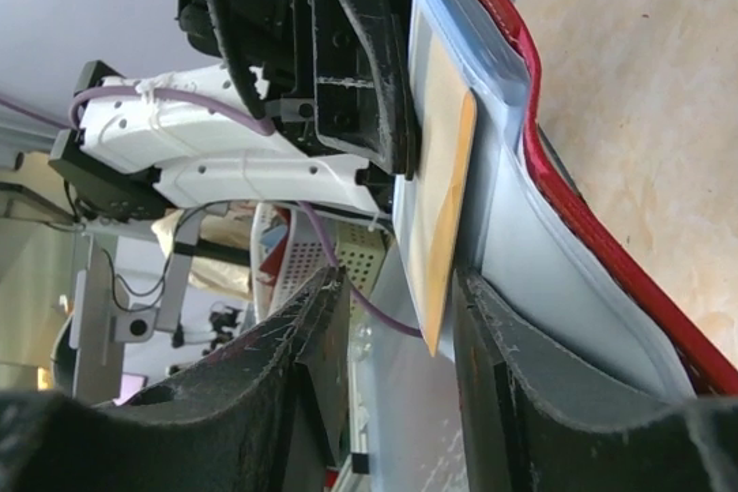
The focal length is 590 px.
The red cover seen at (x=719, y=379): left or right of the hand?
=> Easy: right.
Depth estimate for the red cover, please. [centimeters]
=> Around 9 centimeters.
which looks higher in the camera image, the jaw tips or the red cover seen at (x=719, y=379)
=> The jaw tips are higher in the camera image.
